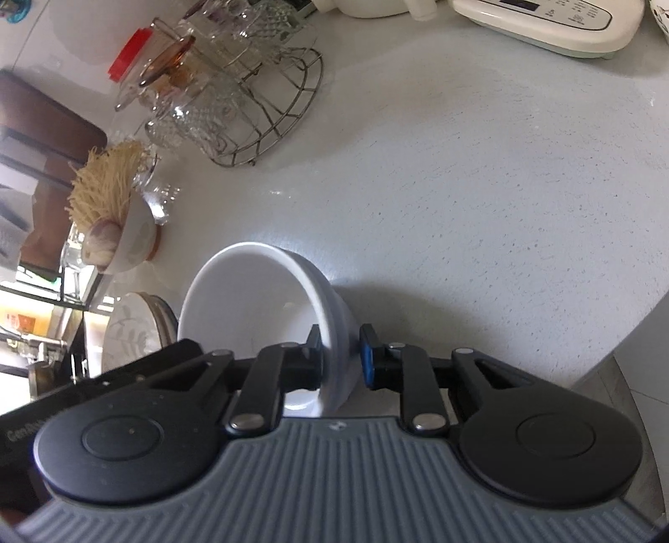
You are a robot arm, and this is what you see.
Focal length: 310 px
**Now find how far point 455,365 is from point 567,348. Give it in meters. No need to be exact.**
About 0.09 m.

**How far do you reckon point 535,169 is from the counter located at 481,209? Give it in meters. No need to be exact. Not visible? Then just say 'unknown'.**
roughly 0.04 m

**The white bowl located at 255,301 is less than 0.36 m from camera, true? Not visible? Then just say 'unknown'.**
yep

